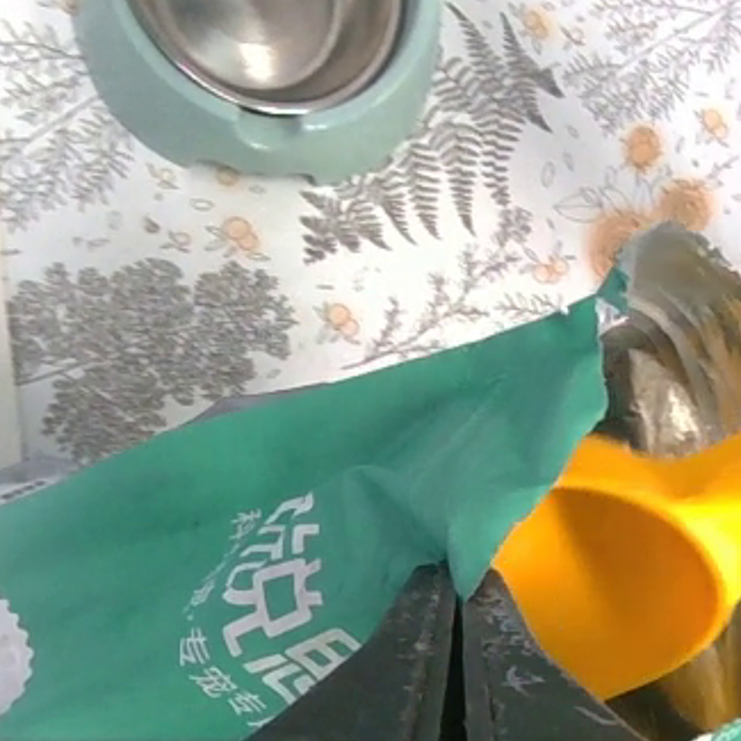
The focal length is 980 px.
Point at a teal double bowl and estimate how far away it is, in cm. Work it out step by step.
Pixel: (256, 3)
Edge pixels: (80, 42), (436, 42)
Apparent size = 436 − 80 = 356 px
Actual size ≈ 14.9 cm
Depth = focal length × actual size ÷ apparent size = 980 × 14.9 ÷ 356 = 41.0 cm
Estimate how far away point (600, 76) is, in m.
0.498
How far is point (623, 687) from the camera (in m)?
0.211
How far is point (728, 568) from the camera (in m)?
0.184
